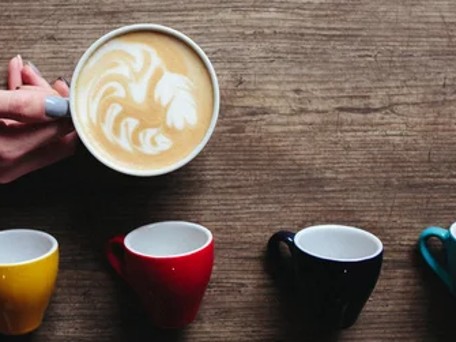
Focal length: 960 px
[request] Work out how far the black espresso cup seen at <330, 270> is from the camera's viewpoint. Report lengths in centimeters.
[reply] 61.6
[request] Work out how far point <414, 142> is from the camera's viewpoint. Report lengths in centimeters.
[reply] 66.6
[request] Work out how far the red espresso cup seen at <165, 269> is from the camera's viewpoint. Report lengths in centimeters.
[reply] 60.8
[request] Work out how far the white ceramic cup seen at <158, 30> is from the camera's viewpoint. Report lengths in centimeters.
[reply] 62.1
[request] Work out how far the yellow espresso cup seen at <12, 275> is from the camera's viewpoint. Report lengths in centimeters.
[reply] 60.7
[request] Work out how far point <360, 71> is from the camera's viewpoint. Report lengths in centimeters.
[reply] 66.3
